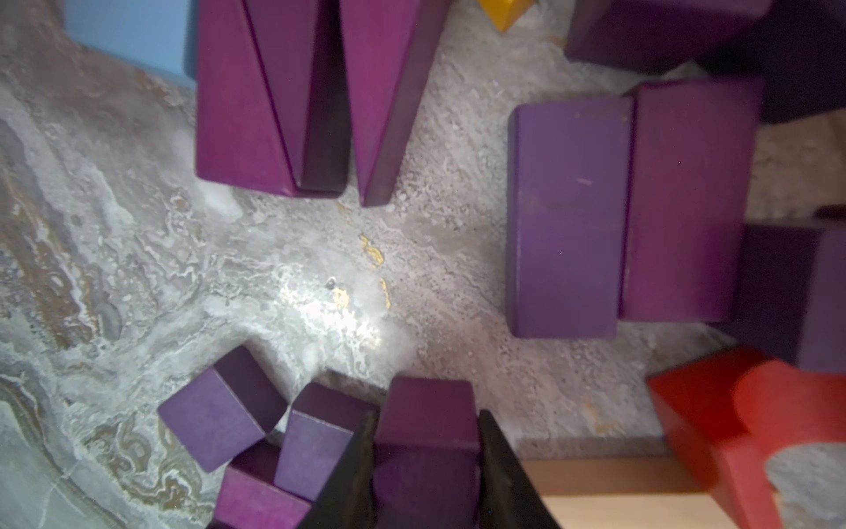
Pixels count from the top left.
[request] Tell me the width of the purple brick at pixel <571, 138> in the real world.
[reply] 3.0 centimetres.
